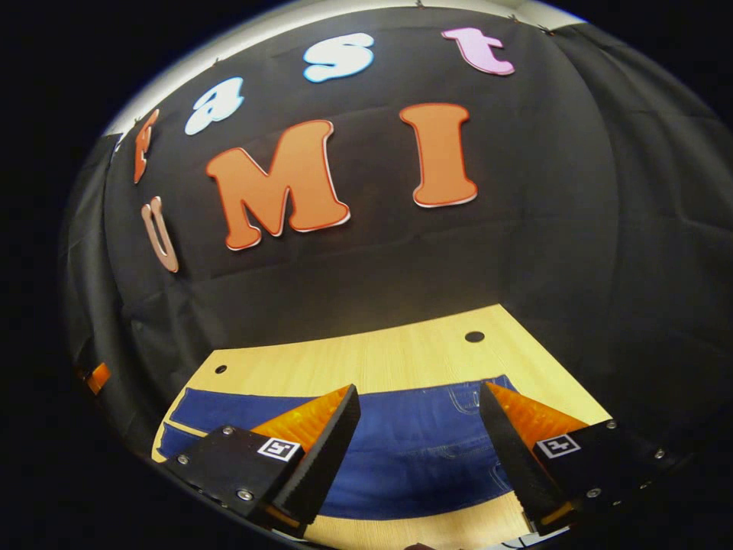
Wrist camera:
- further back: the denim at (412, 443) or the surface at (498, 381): The surface at (498, 381)
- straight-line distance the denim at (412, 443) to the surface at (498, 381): 9.0 inches
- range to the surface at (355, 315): 26.2 inches
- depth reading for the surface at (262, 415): 17.3 inches
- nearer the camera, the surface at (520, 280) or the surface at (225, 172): The surface at (225, 172)
